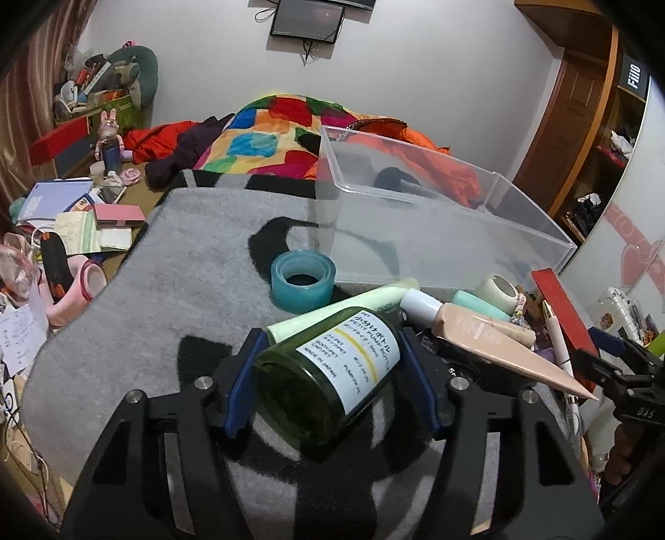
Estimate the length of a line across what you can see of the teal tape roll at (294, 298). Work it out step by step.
Real size ≈ 3.6 cm
Edges: (271, 282), (334, 282)
Size in pixels = 334 - 271 = 63 px
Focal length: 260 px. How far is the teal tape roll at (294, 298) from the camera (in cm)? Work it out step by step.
Depth = focal length × real size / size in pixels = 260 × 3.6 / 63 = 14.9 cm
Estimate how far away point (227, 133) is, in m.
0.61
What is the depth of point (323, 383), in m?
0.07
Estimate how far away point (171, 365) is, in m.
0.10
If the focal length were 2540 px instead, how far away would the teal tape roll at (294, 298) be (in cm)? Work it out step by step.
Depth = focal length × real size / size in pixels = 2540 × 3.6 / 63 = 145.1 cm
